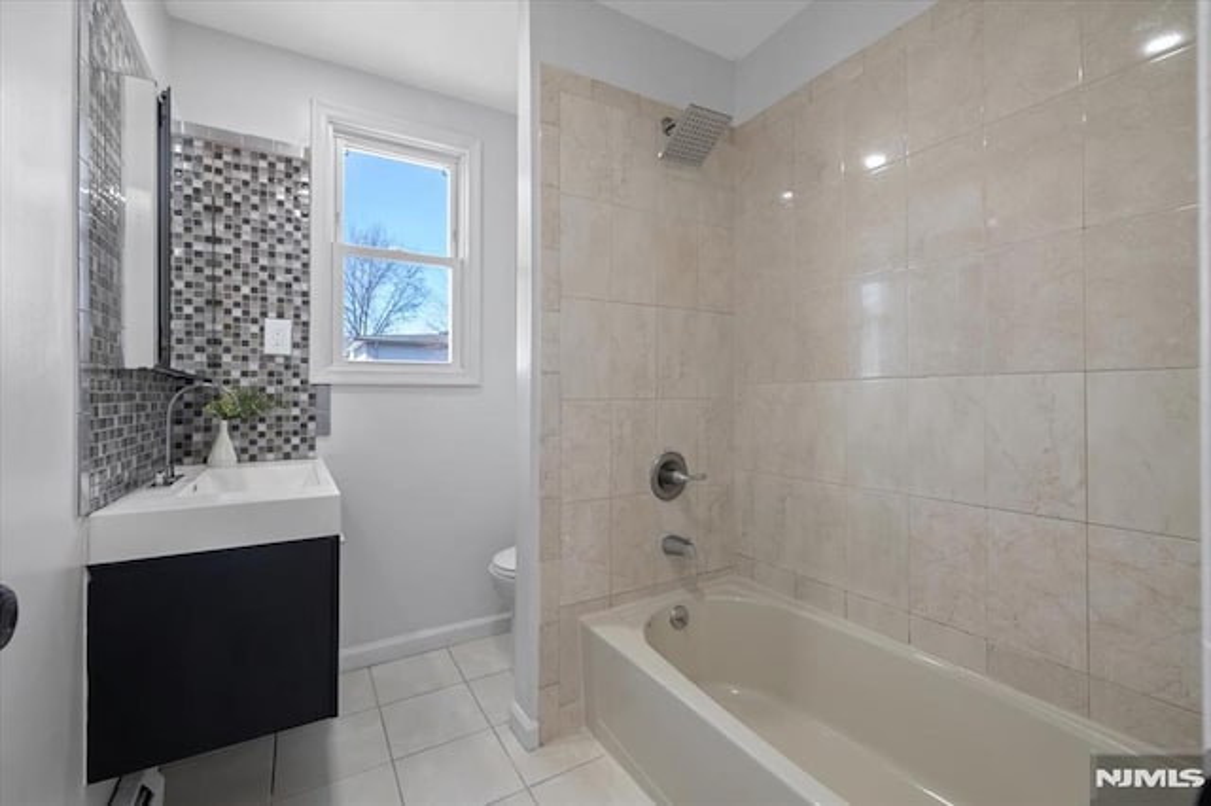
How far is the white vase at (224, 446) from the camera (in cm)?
199.7
